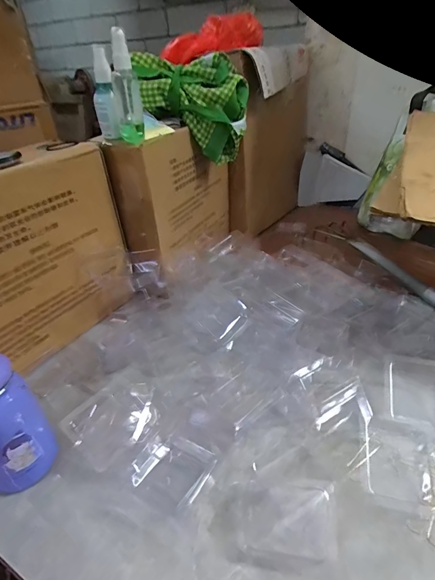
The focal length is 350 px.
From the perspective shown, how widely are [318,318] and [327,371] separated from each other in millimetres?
96

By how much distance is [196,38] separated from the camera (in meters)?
0.682

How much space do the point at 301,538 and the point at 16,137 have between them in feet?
2.333

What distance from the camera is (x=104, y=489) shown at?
14.58 inches

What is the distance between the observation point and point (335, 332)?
529 millimetres

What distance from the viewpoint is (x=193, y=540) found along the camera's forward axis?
332 millimetres

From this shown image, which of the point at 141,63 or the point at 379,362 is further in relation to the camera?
the point at 141,63

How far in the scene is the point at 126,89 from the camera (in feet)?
1.634

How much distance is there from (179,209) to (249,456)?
1.372 ft

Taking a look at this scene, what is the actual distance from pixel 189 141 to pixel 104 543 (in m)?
0.574

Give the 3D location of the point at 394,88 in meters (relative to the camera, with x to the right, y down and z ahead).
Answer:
(0.418, -0.476, 0.832)

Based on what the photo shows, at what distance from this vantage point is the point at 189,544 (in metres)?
0.330

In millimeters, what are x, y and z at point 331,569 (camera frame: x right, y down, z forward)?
(99, 243, 306)

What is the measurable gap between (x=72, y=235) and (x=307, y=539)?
0.476m

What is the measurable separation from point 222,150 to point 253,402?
1.415 ft

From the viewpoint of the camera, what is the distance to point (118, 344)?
520 millimetres

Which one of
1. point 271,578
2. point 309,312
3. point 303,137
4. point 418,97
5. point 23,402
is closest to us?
point 271,578

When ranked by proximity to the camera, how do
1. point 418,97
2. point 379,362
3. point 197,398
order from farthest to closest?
point 418,97 → point 379,362 → point 197,398

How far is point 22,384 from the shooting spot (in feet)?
1.157

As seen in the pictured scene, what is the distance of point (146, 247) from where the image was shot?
0.585m

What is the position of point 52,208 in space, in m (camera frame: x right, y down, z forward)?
(-0.226, -0.111, 0.483)

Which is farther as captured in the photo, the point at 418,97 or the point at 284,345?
the point at 418,97

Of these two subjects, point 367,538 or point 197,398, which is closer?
point 367,538
